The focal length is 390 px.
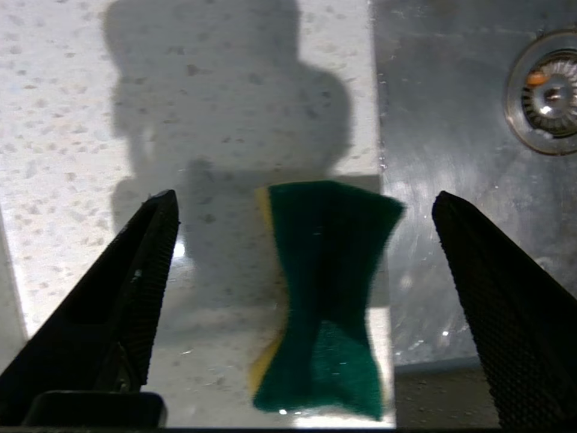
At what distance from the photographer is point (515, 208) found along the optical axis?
432 millimetres

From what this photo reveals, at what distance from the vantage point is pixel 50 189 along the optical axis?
0.472 ft

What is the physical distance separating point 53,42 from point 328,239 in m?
0.121

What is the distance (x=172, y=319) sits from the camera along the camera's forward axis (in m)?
0.157

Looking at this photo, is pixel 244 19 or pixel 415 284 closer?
pixel 244 19

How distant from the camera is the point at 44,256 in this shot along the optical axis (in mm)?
146

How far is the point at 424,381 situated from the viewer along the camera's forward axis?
0.391m

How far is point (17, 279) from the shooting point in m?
0.145

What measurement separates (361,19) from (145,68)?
8.4 cm

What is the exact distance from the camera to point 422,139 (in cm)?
41.0

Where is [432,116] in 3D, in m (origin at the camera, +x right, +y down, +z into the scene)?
(0.148, -0.103, 0.407)

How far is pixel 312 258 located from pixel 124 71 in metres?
0.097

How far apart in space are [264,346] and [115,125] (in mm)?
108

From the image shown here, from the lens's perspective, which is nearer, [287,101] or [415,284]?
[287,101]

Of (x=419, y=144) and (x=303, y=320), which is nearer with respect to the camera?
(x=303, y=320)

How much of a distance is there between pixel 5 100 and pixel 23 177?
0.028 metres

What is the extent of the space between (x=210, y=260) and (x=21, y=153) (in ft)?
0.266

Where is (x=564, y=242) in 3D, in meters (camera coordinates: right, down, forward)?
(0.309, 0.029, 0.441)

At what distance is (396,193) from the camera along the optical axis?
0.416m

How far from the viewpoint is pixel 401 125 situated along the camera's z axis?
1.330 ft

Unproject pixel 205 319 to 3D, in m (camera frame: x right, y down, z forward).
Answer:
(-0.034, 0.042, 0.159)
